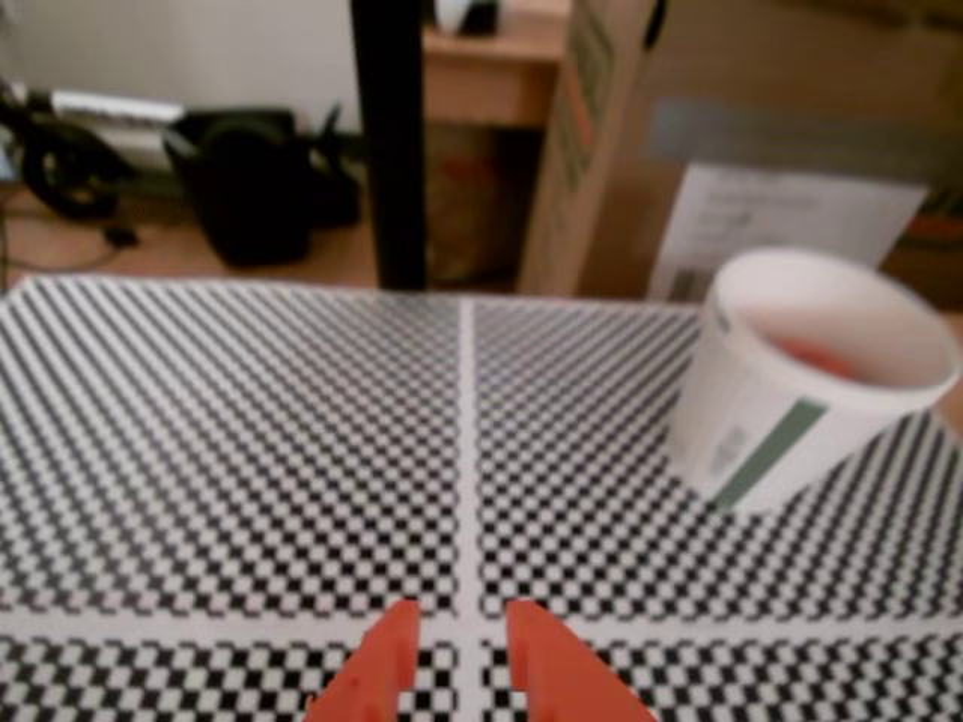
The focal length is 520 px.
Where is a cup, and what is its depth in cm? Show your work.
Position in the image: (753, 421)
Endpoints: (723, 266), (846, 455)
Size in pixels = sqrt((846 - 723)**2 + (455 - 266)**2) = 225 px
True size ~ 8.9 cm
Depth = focal length * true size / size in pixels = 520 * 8.9 / 225 = 20.6 cm
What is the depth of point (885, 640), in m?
0.21
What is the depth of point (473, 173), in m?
0.93
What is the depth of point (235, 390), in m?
0.26
